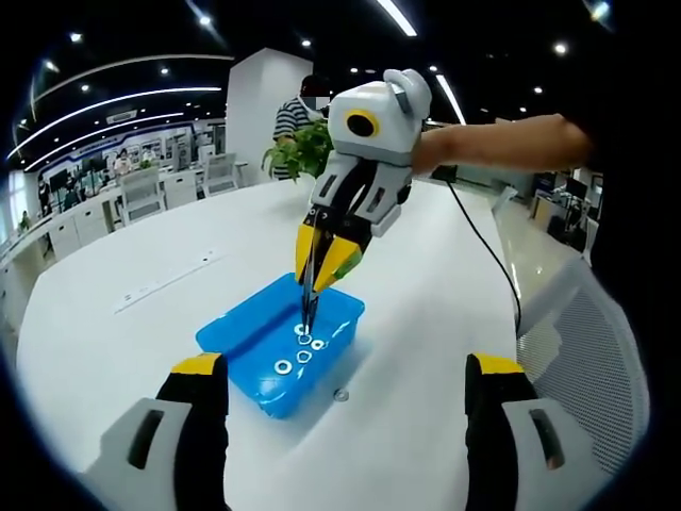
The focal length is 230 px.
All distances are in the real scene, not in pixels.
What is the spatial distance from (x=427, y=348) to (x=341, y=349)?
115 mm

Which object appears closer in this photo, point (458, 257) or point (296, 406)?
point (296, 406)

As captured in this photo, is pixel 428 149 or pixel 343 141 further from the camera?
pixel 428 149

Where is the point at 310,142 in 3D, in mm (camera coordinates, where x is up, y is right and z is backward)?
(348, -107, -615)

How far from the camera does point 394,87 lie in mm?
145

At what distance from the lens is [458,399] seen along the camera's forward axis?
0.636ft

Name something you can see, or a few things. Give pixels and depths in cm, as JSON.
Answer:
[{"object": "tweezers", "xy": [306, 307], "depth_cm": 18.3}]

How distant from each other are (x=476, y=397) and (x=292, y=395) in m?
0.159

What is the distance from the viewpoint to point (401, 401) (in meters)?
0.198

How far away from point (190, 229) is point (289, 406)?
613 mm

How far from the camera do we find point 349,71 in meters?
3.265

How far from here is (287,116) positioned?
121.8cm

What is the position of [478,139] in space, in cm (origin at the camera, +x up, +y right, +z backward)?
(13.8, 15.7, -20.5)

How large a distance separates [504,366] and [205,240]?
623mm

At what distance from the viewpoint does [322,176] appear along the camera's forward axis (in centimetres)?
20.5

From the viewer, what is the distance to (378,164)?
193 millimetres

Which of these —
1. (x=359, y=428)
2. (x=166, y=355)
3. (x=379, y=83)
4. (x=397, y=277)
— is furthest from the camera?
(x=397, y=277)

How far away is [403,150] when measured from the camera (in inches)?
6.43
